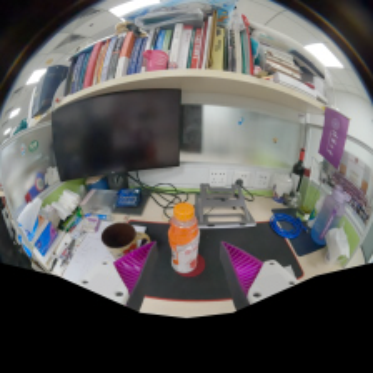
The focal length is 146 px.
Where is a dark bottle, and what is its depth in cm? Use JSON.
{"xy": [302, 173], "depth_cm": 55.0}
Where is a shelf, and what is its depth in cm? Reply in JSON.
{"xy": [184, 80], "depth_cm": 34.7}
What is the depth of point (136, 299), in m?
0.063
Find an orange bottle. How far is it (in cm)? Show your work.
Location: (184, 239)
Edges: (169, 237), (199, 237)
Size in the image = 199 - 169 = 30 px
Actual size ≈ 5.7 cm
Depth = focal length * actual size / size in the image = 146 * 5.7 / 30 = 27.7 cm
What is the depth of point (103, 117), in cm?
42.7
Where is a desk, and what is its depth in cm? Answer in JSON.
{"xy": [250, 214], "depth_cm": 54.5}
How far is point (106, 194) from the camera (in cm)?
56.5
